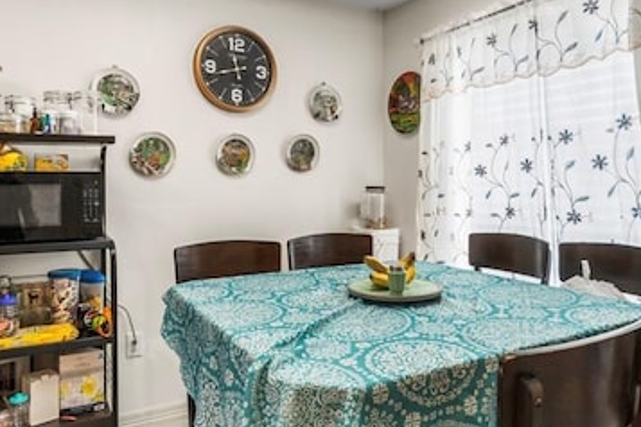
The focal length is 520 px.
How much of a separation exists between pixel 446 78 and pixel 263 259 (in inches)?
59.7

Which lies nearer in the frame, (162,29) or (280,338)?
(280,338)

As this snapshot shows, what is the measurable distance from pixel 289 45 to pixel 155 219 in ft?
4.42

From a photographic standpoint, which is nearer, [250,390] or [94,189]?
[250,390]

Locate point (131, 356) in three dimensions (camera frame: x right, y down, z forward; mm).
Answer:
(-1002, 748, 2840)

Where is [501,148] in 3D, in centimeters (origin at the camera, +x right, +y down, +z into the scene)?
(95, -35, 269)

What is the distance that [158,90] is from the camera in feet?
9.25

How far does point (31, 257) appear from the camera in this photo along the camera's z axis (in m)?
2.55

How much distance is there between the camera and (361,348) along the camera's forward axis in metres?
1.20

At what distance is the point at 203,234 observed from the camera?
3.01 meters

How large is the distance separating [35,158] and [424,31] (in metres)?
2.34

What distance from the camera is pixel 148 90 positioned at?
110 inches

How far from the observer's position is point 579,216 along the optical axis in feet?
7.60

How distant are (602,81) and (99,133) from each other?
7.95 ft

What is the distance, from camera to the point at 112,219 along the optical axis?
9.02ft

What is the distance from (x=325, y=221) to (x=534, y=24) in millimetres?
1714

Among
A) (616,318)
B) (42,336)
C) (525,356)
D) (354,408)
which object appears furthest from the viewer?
(42,336)

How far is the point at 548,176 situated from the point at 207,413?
1.85 m

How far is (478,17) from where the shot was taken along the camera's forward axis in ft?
8.82

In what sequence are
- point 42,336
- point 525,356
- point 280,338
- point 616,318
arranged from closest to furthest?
point 525,356 → point 280,338 → point 616,318 → point 42,336

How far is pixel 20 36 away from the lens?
2502mm

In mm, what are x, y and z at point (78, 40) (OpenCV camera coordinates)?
(-1244, -896, 2619)

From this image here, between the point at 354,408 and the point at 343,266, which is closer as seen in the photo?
the point at 354,408
